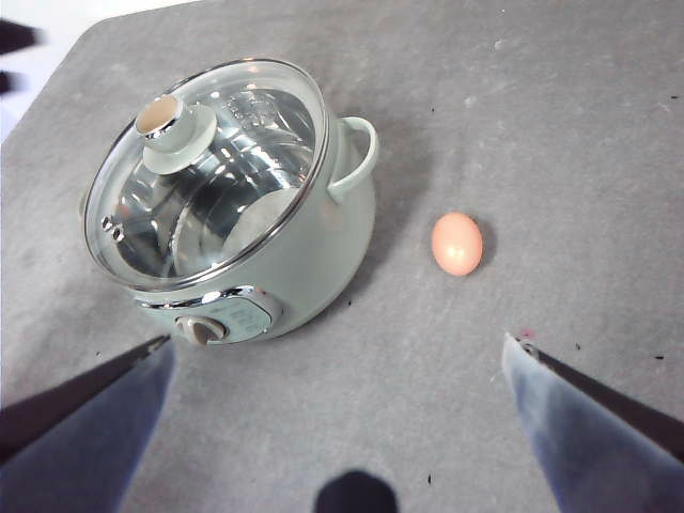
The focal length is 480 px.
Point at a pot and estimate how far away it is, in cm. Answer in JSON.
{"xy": [290, 268], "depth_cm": 37.6}
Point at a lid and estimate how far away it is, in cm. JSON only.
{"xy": [208, 172], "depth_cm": 50.0}
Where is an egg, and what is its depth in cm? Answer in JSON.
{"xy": [459, 244], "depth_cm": 40.2}
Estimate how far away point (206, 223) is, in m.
0.52
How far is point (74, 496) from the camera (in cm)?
8.7
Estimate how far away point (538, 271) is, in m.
0.40
